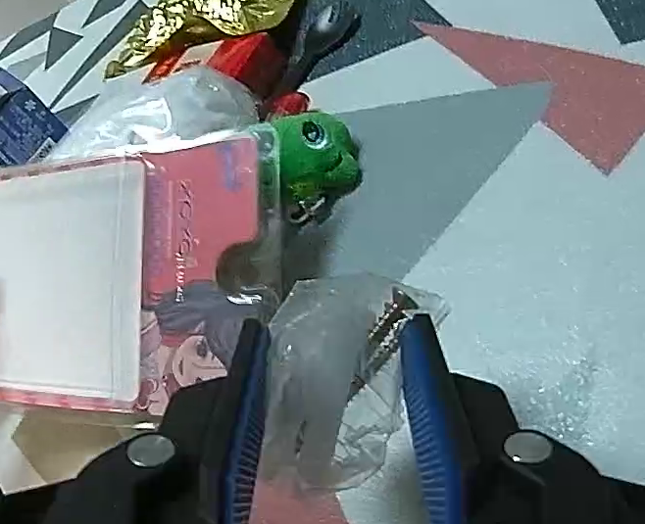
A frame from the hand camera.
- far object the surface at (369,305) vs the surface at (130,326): surface at (130,326)
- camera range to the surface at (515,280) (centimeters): 18
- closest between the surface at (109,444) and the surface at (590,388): surface at (590,388)
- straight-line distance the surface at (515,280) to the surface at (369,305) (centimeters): 7
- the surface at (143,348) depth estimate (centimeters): 19
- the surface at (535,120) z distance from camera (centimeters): 21
